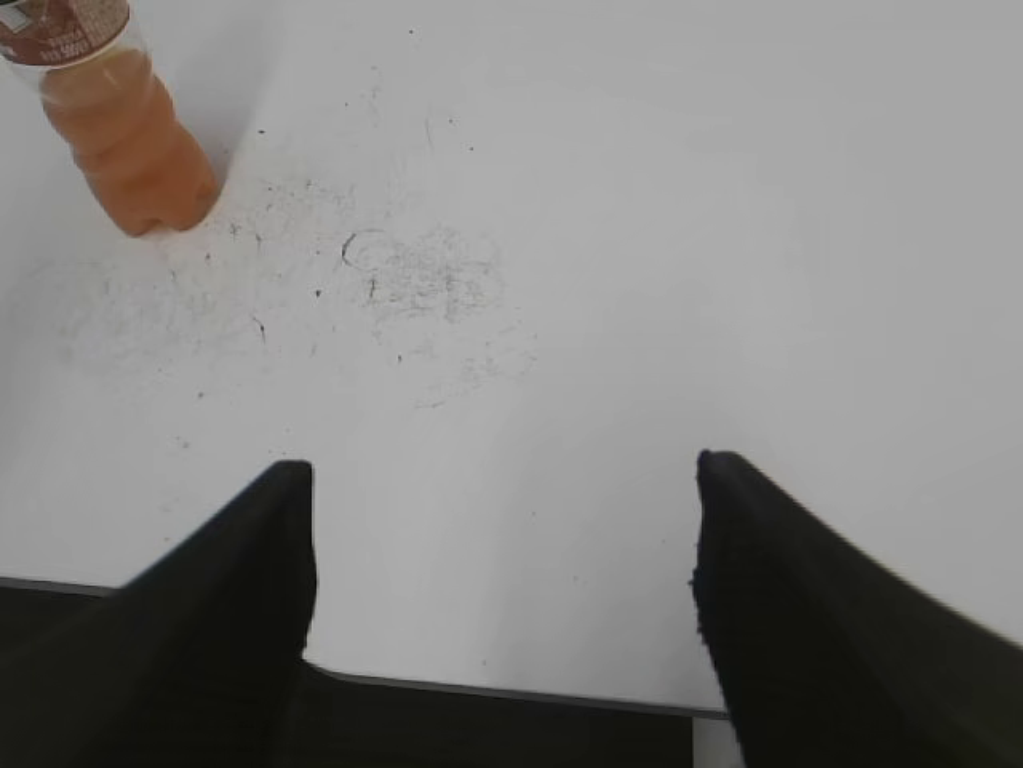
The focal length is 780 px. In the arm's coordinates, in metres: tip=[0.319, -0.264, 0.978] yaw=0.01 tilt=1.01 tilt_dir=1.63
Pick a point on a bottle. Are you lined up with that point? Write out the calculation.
Bottle: at (120, 127)
Going straight down, the gripper lands at: (535, 729)
Offset right in the picture ≈ -0.187 m
Offset up in the picture ≈ 0.251 m
Picture right, in the arm's axes = (cos(yaw), sin(yaw)) = (cos(0.01), sin(0.01)) = (1.000, 0.010)
Picture up, in the arm's axes = (-sin(yaw), cos(yaw)) = (-0.010, 1.000)
Move = offset right * picture right + offset up * picture up = -0.187 * (1.000, 0.010) + 0.251 * (-0.010, 1.000) = (-0.190, 0.249) m
Goal = tip + move = (0.319, -0.264) + (-0.190, 0.249) = (0.129, -0.015) m
Length of the move = sqrt((-0.190)^2 + 0.249^2) = 0.313 m
Lined up (within 0.02 m)? 0.313 >= 0.02, so no
